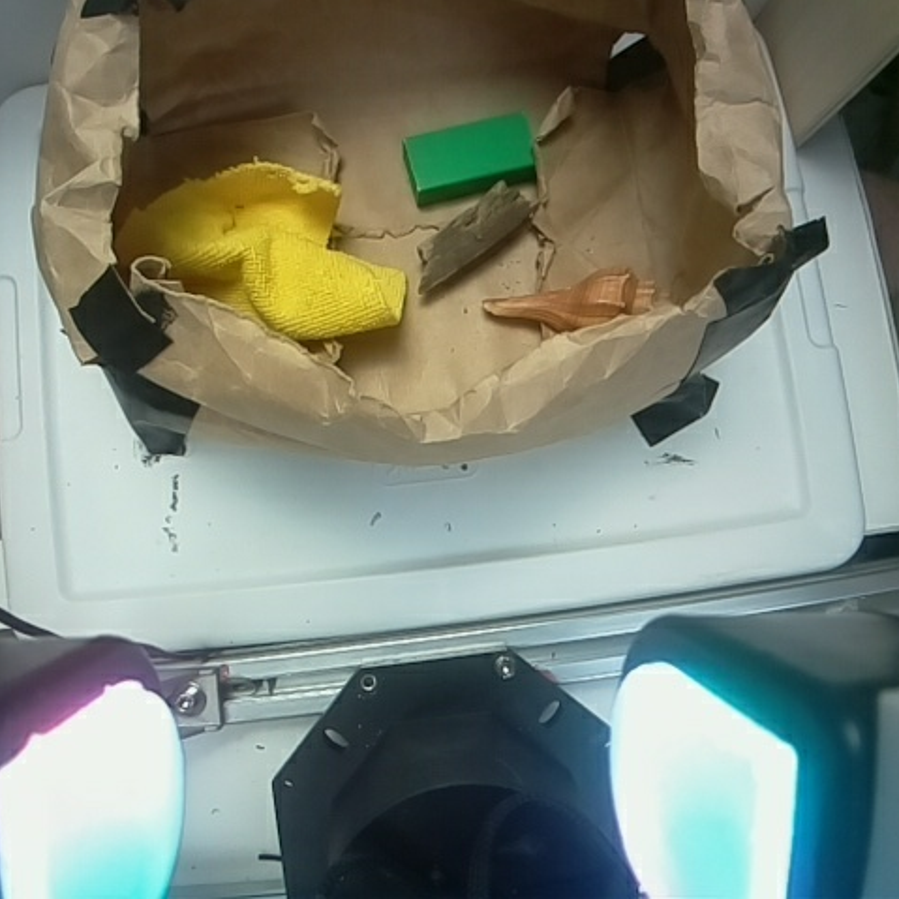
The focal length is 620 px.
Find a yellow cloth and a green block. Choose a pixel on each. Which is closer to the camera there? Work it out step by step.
Yellow cloth: pixel (241, 233), depth ~ 25.8 cm
Green block: pixel (453, 162), depth ~ 29.3 cm
Compare the depths: 25.8 < 29.3
Closer to the camera: yellow cloth
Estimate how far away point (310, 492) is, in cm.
28.8
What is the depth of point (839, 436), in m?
0.286
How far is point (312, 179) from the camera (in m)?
0.267
